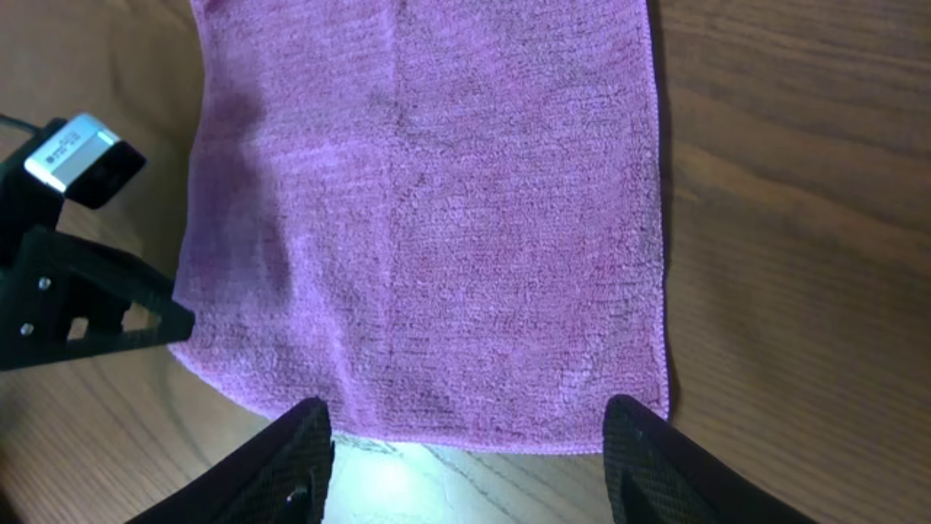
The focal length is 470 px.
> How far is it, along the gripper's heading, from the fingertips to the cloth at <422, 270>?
Something like 16.2 centimeters.
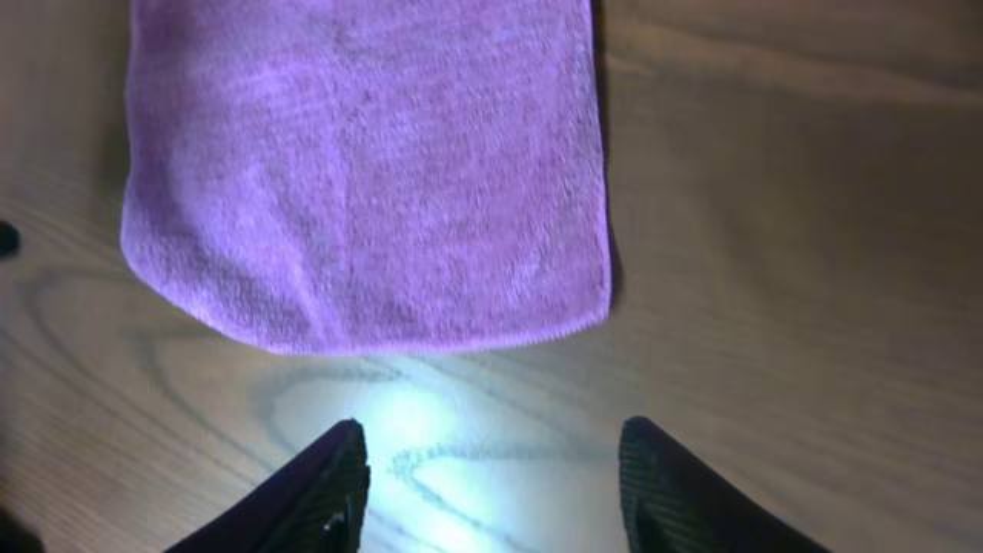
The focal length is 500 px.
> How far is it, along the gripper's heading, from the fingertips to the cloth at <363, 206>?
Something like 19.6 centimeters.
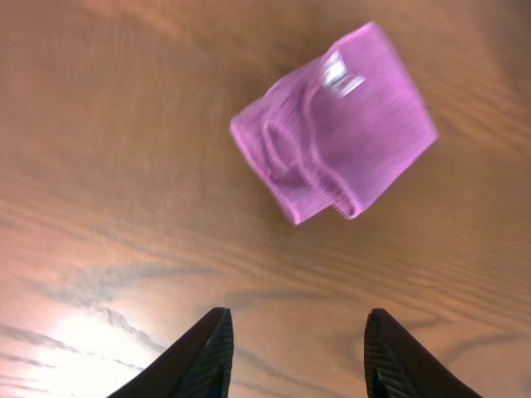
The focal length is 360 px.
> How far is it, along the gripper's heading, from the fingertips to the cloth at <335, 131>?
Something like 21.2 centimeters.
